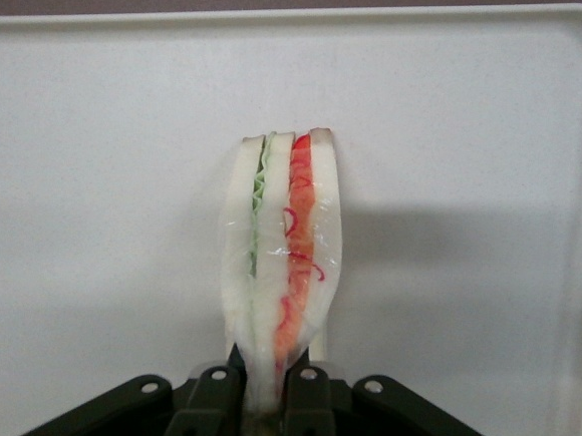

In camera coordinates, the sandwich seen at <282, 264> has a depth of 145 millimetres.
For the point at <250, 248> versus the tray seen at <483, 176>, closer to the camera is the point at <250, 248>.
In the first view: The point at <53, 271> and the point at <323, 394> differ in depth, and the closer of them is the point at <323, 394>.
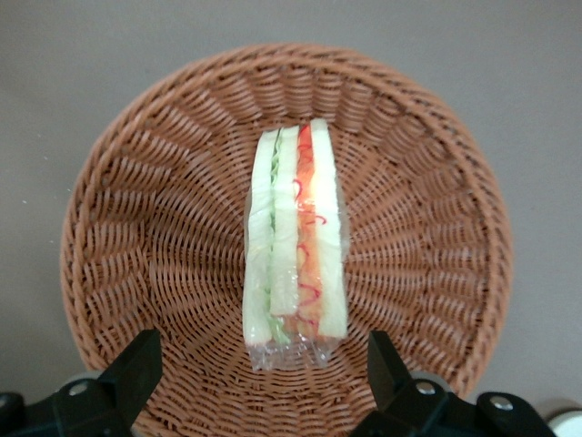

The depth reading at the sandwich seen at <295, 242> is 179 millimetres.
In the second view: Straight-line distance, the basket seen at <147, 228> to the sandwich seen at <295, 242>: 143 millimetres.
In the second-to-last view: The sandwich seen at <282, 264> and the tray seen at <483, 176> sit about 132 millimetres from each other.
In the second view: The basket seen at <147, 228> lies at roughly 267 millimetres from the camera.
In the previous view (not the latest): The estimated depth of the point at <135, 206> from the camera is 218 millimetres.
